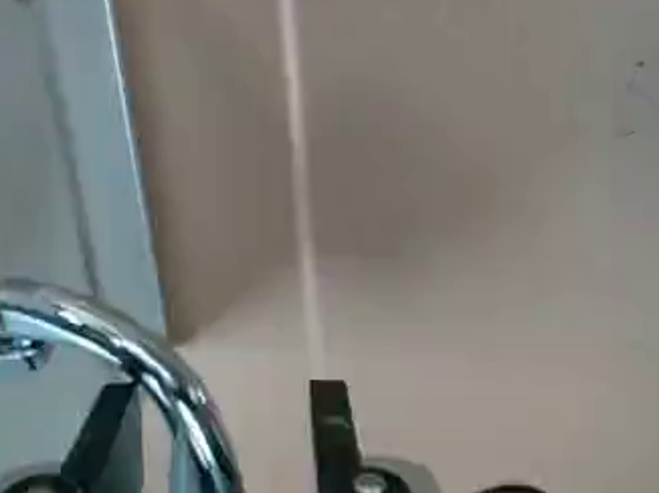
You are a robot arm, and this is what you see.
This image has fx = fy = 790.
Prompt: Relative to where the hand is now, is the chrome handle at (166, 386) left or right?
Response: left

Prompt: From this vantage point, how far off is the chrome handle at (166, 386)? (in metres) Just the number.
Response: 0.154

